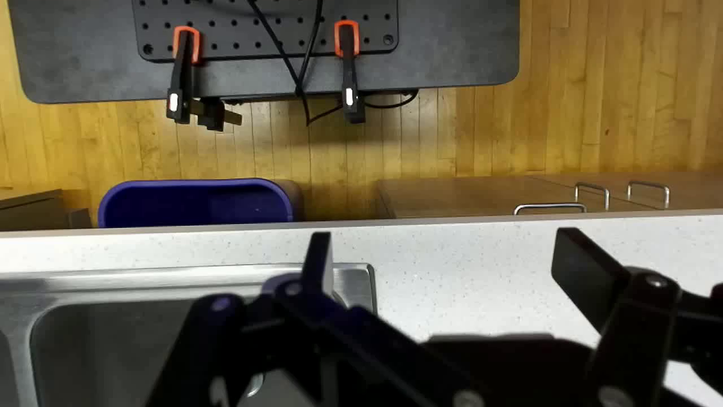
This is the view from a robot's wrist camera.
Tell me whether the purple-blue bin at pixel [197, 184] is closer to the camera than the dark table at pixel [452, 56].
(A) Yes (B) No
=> (B)
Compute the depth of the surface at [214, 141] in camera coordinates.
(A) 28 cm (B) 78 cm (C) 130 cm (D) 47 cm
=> (C)
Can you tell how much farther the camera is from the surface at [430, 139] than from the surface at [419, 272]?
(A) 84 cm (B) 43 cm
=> (A)
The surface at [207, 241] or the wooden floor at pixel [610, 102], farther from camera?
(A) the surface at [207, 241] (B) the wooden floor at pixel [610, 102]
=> (B)
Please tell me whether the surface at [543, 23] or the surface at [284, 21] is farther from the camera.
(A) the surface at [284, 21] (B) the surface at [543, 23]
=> (B)
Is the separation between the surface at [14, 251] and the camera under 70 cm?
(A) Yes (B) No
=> (A)
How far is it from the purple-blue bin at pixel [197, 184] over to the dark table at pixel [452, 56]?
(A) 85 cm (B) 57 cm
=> (B)
